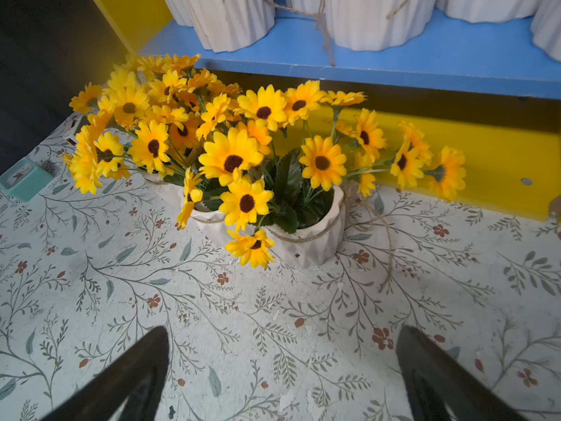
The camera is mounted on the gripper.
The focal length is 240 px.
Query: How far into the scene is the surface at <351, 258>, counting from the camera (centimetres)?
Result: ~26.6 centimetres
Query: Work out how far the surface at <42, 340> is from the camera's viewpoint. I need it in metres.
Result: ~0.300 metres
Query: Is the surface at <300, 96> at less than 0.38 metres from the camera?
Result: Yes
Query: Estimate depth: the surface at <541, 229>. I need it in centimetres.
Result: ~23.6 centimetres
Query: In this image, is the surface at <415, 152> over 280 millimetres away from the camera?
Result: No
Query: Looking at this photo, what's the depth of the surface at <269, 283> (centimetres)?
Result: ~27.2 centimetres
